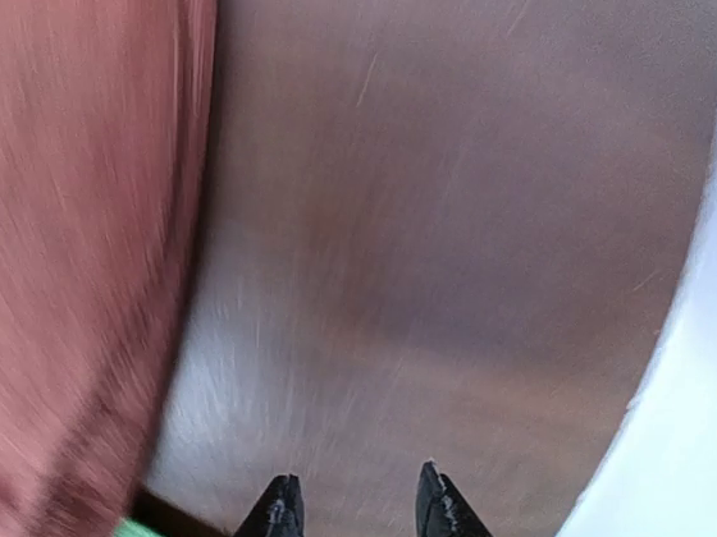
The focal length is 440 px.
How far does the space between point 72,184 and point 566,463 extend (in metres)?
0.21

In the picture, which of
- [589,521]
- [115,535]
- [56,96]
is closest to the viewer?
[56,96]

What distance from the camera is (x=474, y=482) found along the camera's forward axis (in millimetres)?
151

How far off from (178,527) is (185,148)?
5.68 inches

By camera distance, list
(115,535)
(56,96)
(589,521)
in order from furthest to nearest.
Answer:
(589,521) > (115,535) > (56,96)

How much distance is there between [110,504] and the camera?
139 millimetres

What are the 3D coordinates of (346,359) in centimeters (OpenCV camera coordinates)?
(-0.4, 2.9, 13.4)

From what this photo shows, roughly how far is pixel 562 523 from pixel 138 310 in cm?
20.1

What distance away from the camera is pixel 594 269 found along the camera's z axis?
0.448 ft

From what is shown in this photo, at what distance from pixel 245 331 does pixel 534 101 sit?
0.12 m

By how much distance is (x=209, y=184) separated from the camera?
0.12 m

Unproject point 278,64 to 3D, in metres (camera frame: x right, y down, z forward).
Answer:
(-0.023, -0.058, 0.113)

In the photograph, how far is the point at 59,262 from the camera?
0.12 metres

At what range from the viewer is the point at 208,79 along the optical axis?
0.11 metres

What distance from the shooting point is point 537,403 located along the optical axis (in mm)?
146

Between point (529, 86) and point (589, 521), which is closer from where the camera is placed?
point (529, 86)

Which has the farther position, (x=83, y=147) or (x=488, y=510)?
(x=488, y=510)

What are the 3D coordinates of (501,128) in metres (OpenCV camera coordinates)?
(0.044, -0.043, 0.123)

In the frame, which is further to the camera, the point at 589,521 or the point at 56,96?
the point at 589,521

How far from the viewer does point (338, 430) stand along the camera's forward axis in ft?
0.46

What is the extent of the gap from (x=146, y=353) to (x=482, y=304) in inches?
4.30

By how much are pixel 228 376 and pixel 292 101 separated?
8.6cm

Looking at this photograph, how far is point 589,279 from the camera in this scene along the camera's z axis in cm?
13.7
